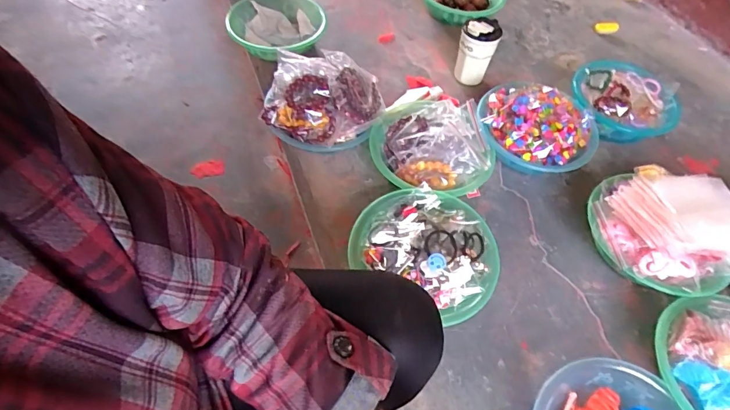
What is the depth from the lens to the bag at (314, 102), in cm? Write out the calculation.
Opposite edges: (263, 102), (384, 102)
Physical size across the line of sight: about 23.6 cm
Size in the image = 384 - 263 = 121 px
Focal length: about 420 px
Depth = focal length * physical size / size in the image = 420 * 23.6 / 121 = 81.9 cm
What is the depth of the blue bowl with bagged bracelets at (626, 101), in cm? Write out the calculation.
Opposite edges: (571, 87), (677, 87)
Physical size across the line of sight: about 23.6 cm
Size in the image = 677 - 571 = 106 px
Depth = focal length * physical size / size in the image = 420 * 23.6 / 106 = 93.5 cm
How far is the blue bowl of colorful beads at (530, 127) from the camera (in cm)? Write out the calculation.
Opposite edges: (480, 128), (598, 128)
Physical size across the line of sight: about 24.0 cm
Size in the image = 598 - 480 = 118 px
Depth = focal length * physical size / size in the image = 420 * 24.0 / 118 = 85.4 cm
